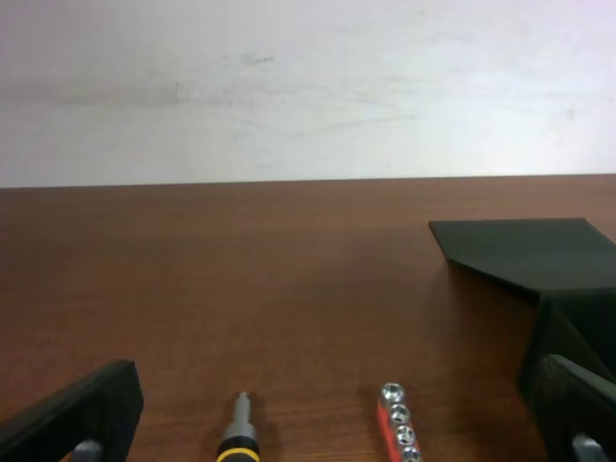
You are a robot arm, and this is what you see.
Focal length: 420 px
the spot at pixel column 39, row 375-the spot at pixel column 438, row 39 closer to camera: the spot at pixel column 39, row 375
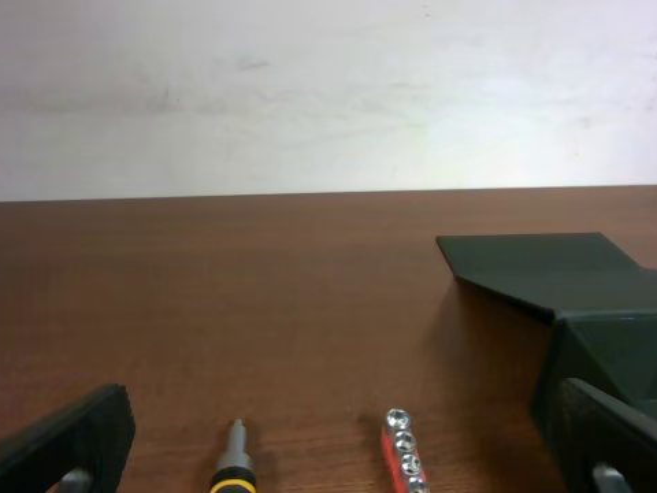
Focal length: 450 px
the spot at pixel column 408, row 29-the spot at pixel column 19, row 440 closer to camera: the spot at pixel column 19, row 440
